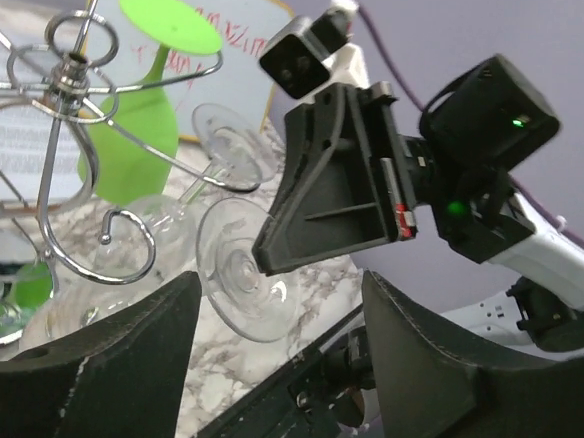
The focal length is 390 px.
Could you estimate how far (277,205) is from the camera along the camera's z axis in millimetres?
217

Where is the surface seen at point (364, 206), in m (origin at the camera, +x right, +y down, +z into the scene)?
(0.042, -0.007, 0.226)

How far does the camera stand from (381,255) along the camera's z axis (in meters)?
0.907

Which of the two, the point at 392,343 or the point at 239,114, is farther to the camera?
the point at 239,114

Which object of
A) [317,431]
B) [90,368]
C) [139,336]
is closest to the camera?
[90,368]

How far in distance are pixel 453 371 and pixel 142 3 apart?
1.031ft

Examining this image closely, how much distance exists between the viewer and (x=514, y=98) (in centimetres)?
24.1

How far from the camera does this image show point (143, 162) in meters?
0.340

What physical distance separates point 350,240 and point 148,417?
5.95 inches

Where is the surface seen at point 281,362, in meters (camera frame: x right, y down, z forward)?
(-0.017, 0.233, 0.630)

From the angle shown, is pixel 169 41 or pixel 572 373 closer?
pixel 572 373

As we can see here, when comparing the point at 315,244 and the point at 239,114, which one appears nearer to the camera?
the point at 315,244

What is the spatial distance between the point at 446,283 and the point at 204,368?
543 millimetres

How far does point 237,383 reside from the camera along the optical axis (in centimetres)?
56.0

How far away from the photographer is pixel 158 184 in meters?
0.368

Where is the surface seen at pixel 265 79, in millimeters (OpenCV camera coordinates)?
(-51, -269, 765)

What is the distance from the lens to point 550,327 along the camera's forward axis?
44.6 centimetres

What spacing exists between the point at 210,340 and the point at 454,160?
0.430 meters

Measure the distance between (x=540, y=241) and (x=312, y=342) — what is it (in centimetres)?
44.2

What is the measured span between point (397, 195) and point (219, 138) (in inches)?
4.69

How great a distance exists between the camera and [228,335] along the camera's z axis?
591mm

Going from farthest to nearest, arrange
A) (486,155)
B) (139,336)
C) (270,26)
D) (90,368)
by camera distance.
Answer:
(270,26) → (486,155) → (139,336) → (90,368)

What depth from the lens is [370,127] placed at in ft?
0.810
